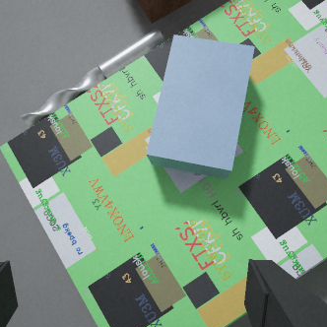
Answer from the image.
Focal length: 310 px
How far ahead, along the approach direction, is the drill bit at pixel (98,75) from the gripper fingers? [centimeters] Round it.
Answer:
12 cm
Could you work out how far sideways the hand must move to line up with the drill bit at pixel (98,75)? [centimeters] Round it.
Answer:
Left 3 cm
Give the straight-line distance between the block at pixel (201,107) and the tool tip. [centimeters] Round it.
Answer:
9 cm
